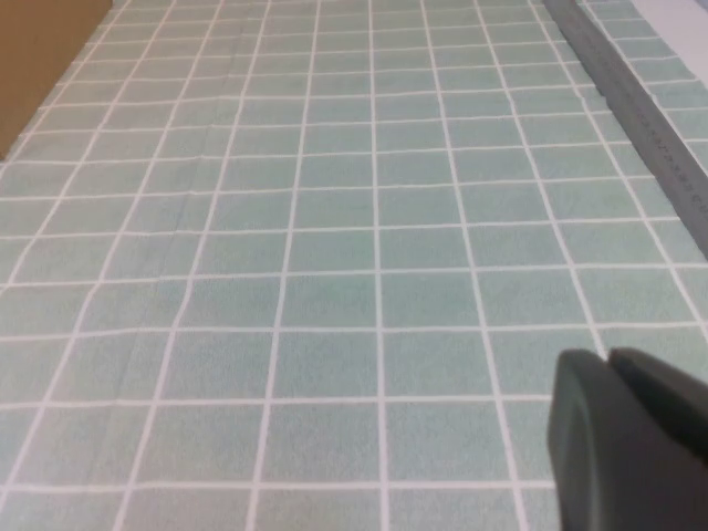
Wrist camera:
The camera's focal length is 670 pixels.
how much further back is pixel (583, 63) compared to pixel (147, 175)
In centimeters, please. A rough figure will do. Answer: 9
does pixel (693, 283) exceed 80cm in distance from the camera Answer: no
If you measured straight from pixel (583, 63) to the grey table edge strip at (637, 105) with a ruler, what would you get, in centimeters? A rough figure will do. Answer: 8
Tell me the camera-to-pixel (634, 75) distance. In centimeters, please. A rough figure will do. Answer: 50
